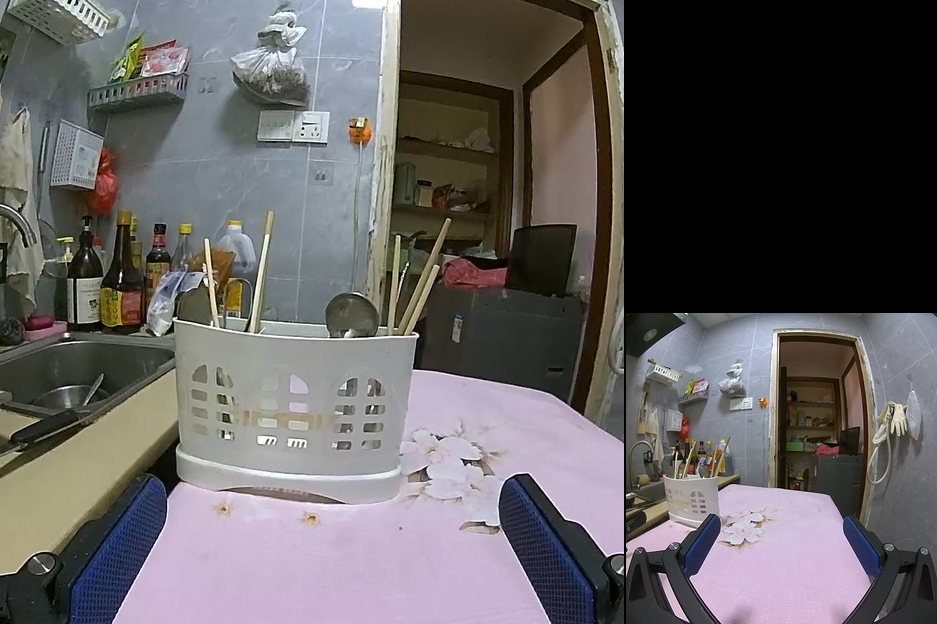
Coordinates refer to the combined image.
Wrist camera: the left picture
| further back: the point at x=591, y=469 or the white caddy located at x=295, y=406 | The point at x=591, y=469. |
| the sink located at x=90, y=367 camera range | 30 inches. |
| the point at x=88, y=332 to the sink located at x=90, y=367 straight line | 3 inches. |
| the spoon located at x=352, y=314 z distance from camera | 13 inches. |
